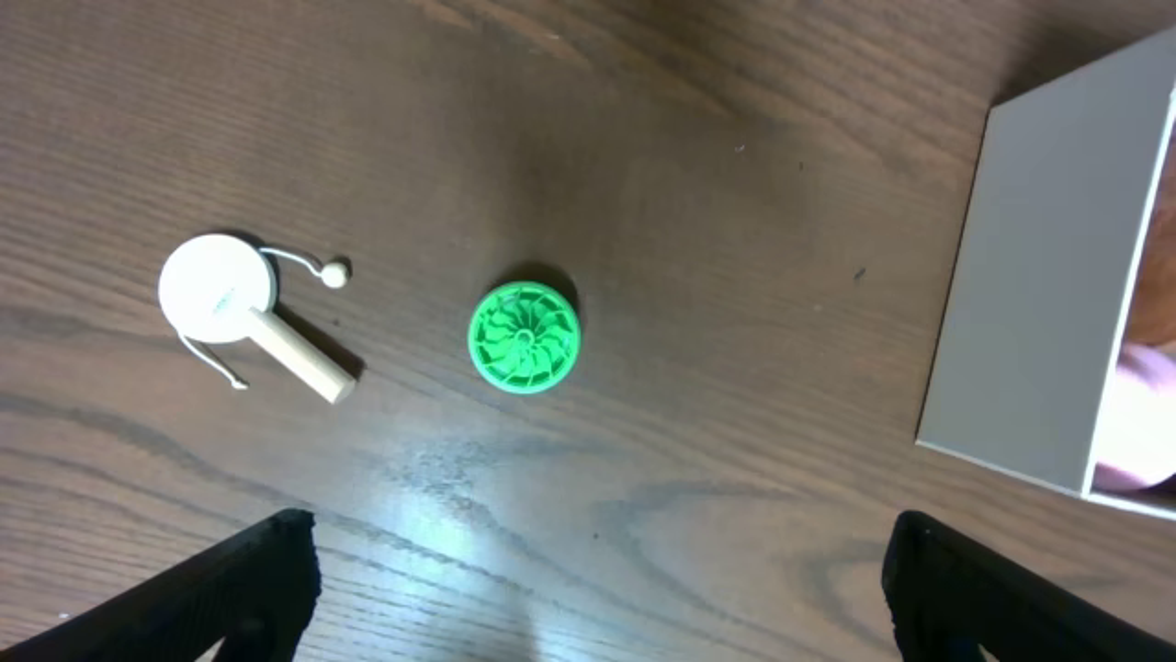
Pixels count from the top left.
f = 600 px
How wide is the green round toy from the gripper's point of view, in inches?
2.0 in

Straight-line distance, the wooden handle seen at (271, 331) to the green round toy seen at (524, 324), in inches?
4.6 in

